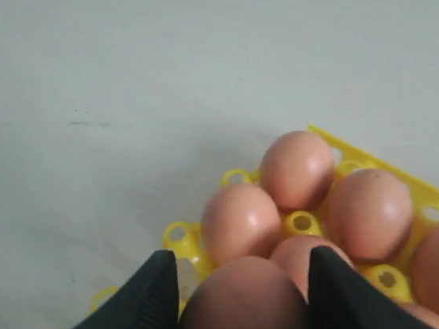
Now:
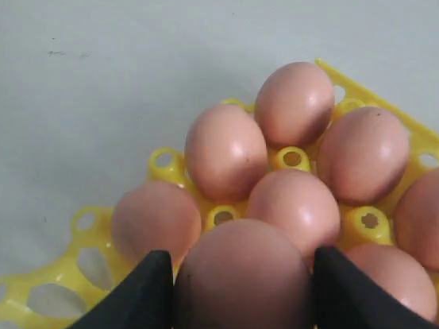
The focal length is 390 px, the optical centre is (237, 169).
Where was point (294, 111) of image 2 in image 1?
[299, 178]
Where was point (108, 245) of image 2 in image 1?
hidden
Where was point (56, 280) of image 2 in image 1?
out of view
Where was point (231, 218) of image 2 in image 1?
hidden
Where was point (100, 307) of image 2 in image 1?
on the gripper
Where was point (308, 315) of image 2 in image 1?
on the gripper
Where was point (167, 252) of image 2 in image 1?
on the gripper
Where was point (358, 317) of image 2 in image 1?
on the gripper
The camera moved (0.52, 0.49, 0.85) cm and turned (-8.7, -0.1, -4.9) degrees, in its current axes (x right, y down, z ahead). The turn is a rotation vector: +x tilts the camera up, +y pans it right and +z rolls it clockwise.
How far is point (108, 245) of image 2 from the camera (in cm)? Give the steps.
In image 1: hidden, so can't triangulate
Estimated depth ≈ 18.5 cm
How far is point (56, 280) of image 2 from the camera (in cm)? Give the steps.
In image 1: out of view, so can't triangulate
Estimated depth ≈ 19.2 cm
